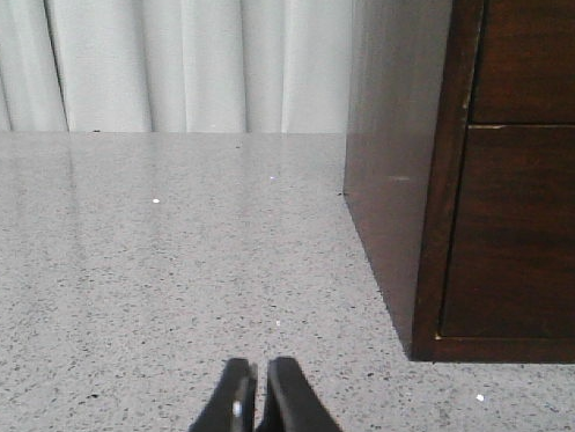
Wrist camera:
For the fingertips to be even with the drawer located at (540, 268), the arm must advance 136 mm.
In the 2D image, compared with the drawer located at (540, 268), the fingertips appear lower.
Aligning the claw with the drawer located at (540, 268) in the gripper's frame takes 126 mm to the right and 31 mm down.
